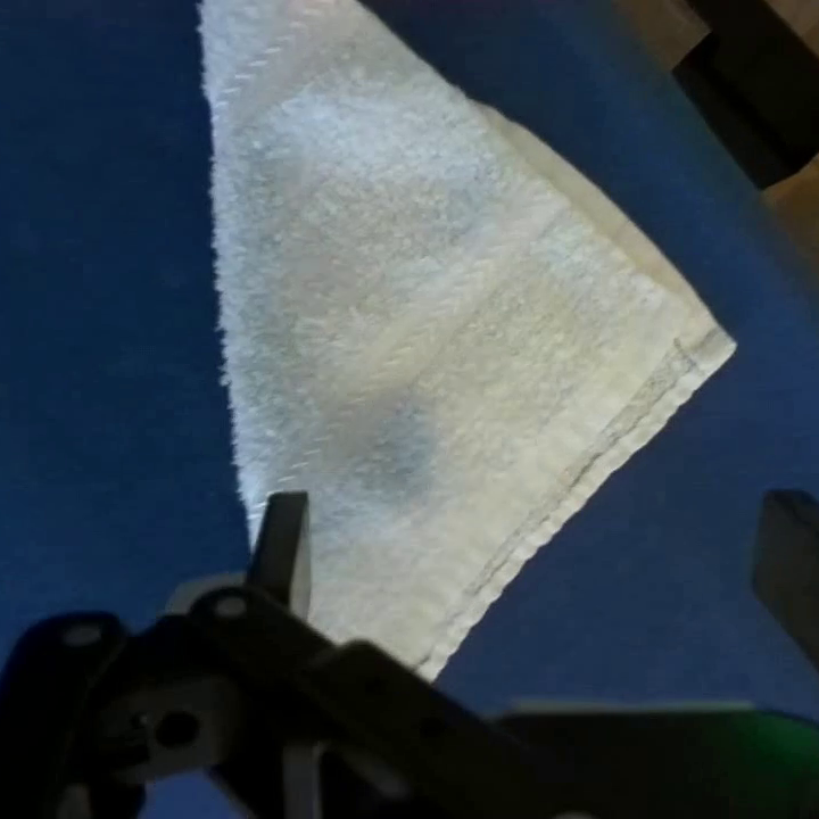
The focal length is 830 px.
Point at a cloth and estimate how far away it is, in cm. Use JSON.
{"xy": [472, 339], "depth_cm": 27.8}
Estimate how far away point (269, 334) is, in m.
0.271
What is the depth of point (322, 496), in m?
0.275
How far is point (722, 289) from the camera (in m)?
0.282
